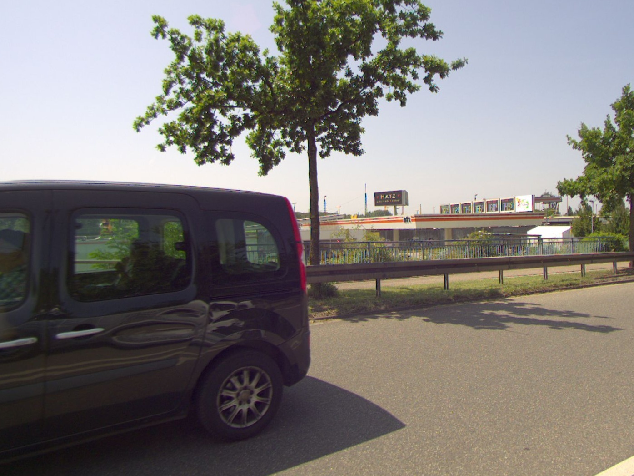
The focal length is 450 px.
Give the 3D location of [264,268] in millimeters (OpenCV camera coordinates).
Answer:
(-379, 211, 3330)

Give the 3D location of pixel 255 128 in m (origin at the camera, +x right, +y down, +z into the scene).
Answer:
(-1.34, -2.32, 9.97)

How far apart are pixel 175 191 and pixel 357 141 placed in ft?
21.0

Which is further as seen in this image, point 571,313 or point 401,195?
point 401,195

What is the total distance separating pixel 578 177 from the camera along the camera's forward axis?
15.2m

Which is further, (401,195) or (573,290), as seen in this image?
(401,195)

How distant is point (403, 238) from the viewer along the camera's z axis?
13.8 ft

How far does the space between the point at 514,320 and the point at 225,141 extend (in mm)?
6407

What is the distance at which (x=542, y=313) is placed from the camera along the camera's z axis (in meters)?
7.56

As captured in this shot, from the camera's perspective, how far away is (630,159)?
46.7ft

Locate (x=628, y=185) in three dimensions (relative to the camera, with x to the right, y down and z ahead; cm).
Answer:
(1084, -175, 1462)

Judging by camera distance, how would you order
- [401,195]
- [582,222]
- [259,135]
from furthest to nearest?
[582,222]
[401,195]
[259,135]

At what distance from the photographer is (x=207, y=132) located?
28.2 ft

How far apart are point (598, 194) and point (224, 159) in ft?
42.9

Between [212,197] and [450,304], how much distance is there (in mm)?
6291

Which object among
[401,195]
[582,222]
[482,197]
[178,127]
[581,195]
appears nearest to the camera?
[178,127]

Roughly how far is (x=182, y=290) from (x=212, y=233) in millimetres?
533

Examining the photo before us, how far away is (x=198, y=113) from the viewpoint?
878 centimetres

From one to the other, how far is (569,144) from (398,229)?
16.0 m

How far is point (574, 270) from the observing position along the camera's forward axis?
13.9 m

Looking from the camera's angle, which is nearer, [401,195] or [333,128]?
[333,128]

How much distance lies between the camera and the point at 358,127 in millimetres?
9769

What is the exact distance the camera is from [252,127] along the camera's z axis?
32.7 ft
